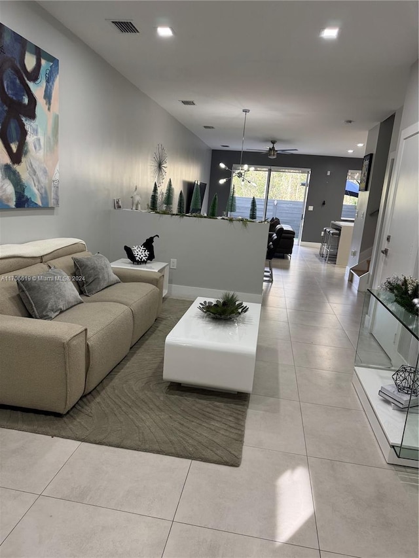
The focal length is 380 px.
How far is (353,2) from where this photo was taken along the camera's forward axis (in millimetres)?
2781

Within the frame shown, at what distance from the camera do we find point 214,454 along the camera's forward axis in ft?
6.70

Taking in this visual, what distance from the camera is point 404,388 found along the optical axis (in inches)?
96.6

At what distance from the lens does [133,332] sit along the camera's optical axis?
10.5ft

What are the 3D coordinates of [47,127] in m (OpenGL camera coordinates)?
(-1.44, 1.35, -3.41)

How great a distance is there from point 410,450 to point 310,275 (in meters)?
5.67

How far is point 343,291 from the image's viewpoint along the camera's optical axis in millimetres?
6363

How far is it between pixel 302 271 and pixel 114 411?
6112 millimetres

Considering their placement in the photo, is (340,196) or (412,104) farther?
(340,196)

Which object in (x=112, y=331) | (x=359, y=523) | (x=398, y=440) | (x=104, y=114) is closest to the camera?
(x=359, y=523)

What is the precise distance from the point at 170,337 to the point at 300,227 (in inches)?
401

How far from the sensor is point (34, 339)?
2.15m

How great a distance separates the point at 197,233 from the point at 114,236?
115 cm

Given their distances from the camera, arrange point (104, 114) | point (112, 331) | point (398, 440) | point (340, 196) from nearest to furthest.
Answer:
1. point (398, 440)
2. point (112, 331)
3. point (104, 114)
4. point (340, 196)

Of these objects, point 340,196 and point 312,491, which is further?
point 340,196

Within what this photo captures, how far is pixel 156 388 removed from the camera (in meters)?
2.68

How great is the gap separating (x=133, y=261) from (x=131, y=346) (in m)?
1.48

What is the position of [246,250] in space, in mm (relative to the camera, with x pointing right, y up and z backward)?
(482, 366, -4992)

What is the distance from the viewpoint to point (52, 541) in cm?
149

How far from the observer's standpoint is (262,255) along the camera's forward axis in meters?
4.97

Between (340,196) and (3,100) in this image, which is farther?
(340,196)

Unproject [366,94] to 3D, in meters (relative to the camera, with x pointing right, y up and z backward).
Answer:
(2.03, 2.38, -4.94)

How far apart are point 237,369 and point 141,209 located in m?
4.05
